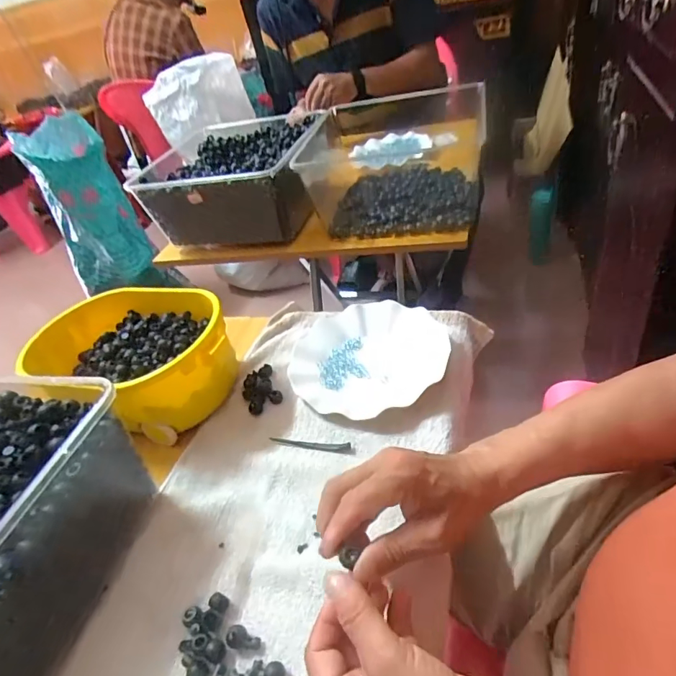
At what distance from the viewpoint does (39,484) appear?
339 millimetres

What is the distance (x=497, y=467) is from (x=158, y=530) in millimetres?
313

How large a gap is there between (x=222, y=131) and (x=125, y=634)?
91.7cm

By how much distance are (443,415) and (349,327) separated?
0.612 ft

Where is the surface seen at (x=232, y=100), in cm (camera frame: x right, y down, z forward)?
(-30.0, -68.5, 141.3)

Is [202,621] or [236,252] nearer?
[202,621]

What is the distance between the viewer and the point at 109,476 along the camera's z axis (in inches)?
15.66

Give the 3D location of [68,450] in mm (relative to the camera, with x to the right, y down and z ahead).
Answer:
(-197, 84, 354)

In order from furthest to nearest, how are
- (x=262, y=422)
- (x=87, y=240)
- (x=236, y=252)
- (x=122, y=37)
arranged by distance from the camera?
(x=122, y=37)
(x=87, y=240)
(x=236, y=252)
(x=262, y=422)

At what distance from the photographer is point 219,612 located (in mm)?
370

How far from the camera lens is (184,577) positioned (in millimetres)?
400

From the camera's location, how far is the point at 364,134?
47.07 inches

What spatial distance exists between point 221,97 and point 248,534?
1270 mm

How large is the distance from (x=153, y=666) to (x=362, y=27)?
143.2 cm

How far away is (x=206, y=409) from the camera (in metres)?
0.539

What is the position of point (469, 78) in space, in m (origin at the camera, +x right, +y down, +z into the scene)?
(0.524, -1.025, 1.868)

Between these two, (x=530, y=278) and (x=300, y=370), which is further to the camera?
(x=530, y=278)

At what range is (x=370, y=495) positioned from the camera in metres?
0.308

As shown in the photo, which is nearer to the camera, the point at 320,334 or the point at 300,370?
the point at 300,370

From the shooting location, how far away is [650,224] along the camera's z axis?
0.704 meters

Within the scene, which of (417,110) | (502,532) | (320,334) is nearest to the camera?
(502,532)

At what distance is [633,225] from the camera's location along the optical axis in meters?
0.716

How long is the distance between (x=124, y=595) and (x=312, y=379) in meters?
0.266
